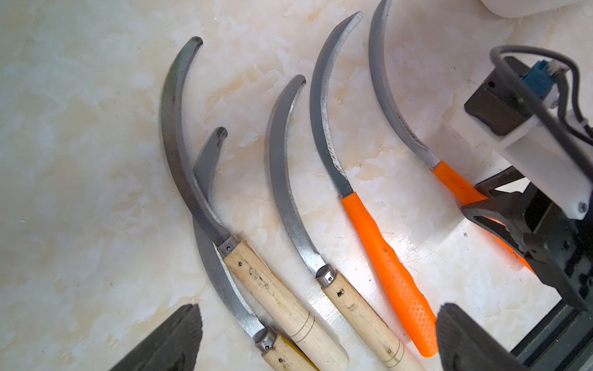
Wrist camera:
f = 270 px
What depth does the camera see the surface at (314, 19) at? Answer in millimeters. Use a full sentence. The surface at (314, 19) appears at a camera distance of 240 millimeters.
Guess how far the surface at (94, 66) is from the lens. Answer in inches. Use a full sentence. Relative to the camera, the surface at (94, 66) sits at a depth of 8.6 inches.
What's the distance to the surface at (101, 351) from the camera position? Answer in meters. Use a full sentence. Relative to the camera, the surface at (101, 351) sits at a depth of 0.217 meters.
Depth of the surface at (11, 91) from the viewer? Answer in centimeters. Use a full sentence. The range from the camera to the surface at (11, 91) is 21.1 centimeters.
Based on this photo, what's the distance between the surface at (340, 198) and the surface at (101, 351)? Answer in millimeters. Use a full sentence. The Euclidean distance from the surface at (340, 198) to the surface at (101, 351) measures 210 millimeters.
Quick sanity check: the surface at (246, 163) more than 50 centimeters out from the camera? No.
